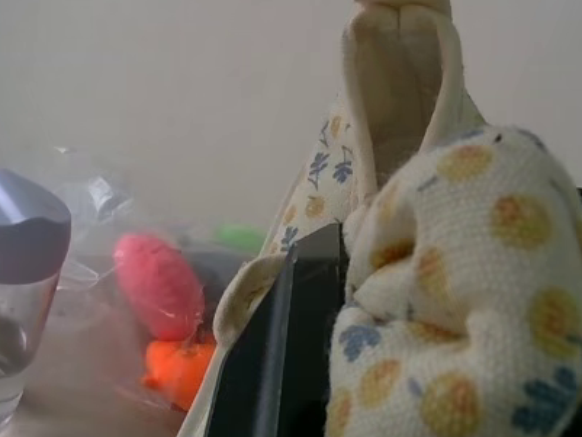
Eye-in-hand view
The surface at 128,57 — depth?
529 mm

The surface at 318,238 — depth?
101 mm

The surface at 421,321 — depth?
59 mm

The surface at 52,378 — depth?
354 mm

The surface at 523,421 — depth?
52 mm

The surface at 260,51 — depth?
583 mm

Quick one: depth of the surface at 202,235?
443 mm

